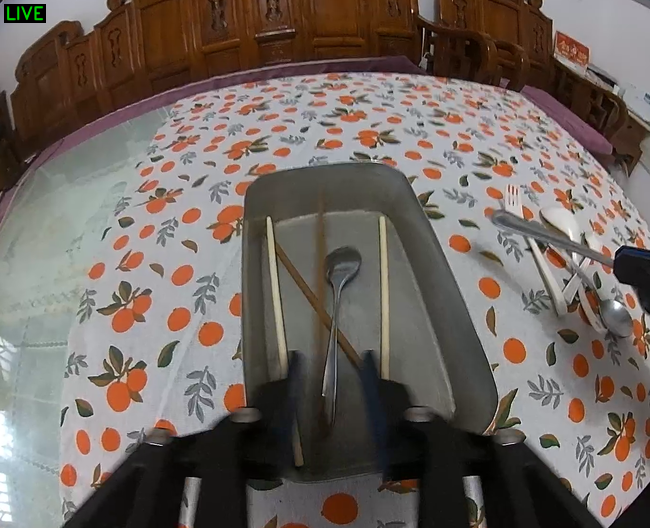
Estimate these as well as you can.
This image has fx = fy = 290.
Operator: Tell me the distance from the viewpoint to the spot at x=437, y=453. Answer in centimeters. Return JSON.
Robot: {"value_cm": 5.6}
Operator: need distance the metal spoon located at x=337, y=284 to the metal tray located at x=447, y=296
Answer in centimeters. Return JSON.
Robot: {"value_cm": 8.2}
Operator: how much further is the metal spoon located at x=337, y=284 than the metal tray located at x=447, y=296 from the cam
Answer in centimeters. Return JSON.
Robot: {"value_cm": 4.8}
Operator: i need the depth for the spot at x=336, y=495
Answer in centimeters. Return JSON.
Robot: {"value_cm": 13.2}
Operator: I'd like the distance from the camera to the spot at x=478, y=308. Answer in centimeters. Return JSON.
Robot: {"value_cm": 20.4}
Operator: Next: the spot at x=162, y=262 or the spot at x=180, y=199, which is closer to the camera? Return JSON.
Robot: {"value": "spot at x=162, y=262"}
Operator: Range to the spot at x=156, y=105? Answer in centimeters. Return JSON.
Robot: {"value_cm": 83.2}
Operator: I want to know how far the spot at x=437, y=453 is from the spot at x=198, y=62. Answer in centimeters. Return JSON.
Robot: {"value_cm": 135.0}
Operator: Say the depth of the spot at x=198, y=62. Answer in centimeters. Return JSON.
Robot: {"value_cm": 91.2}
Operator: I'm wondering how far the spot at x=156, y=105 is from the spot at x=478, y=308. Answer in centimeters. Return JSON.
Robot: {"value_cm": 115.7}
